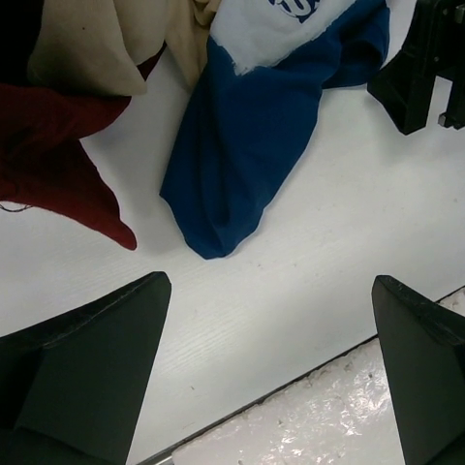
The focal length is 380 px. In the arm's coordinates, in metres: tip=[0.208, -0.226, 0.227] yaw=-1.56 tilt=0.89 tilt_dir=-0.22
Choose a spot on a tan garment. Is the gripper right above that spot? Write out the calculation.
Tan garment: pixel (191, 16)
Spot straight below the gripper: (217, 252)
Gap right in the image ≈ -0.024 m
Gap up in the image ≈ 0.193 m
Image right, in the arm's axes = (cos(yaw), sin(yaw)) = (cos(-1.56), sin(-1.56)) = (0.011, -1.000)
Image up, in the arm's axes = (-sin(yaw), cos(yaw)) = (1.000, 0.011)
Move = gap right × image right + gap up × image up = -0.024 × (0.011, -1.000) + 0.193 × (1.000, 0.011) = (0.193, 0.026) m
Target = tip + move = (0.208, -0.226) + (0.193, 0.026) = (0.401, -0.200) m
Length of the move = √(0.193² + 0.026²) = 0.195 m
Lined up (within 0.02 m)? 0.195 ≥ 0.02, so no
